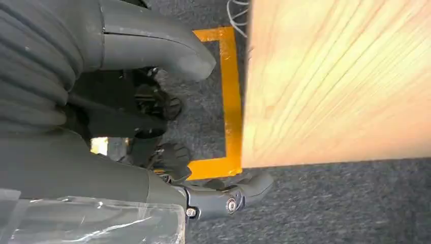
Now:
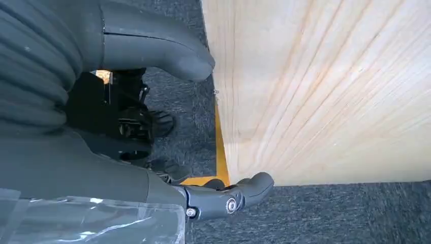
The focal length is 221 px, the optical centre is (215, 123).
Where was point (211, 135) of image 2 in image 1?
[219, 117]
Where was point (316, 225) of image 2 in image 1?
[327, 202]
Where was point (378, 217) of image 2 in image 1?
[389, 192]
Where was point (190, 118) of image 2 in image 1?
[198, 101]
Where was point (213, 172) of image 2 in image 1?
[223, 153]
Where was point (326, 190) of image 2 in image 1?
[337, 168]
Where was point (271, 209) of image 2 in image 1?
[282, 187]
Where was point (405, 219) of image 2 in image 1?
[416, 193]
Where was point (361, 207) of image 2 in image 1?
[372, 183]
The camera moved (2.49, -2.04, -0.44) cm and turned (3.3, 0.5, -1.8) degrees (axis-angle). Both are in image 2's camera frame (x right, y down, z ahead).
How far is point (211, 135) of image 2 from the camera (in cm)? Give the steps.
Same point in image 1: (219, 117)
Lens distortion: small
Corrected for the turn = (219, 117) rotated by (-3.3, -0.5, 1.8) degrees = (217, 130)
Shift in x = 217 - 211 = 6 px, too small to triangulate
Depth ≈ 84.7 cm
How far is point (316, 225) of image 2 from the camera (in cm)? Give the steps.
Same point in image 1: (327, 202)
Lens distortion: small
Corrected for the turn = (327, 202) rotated by (-3.3, -0.5, 1.8) degrees = (324, 220)
Shift in x = 324 - 316 = 8 px, too small to triangulate
Depth ≈ 70.1 cm
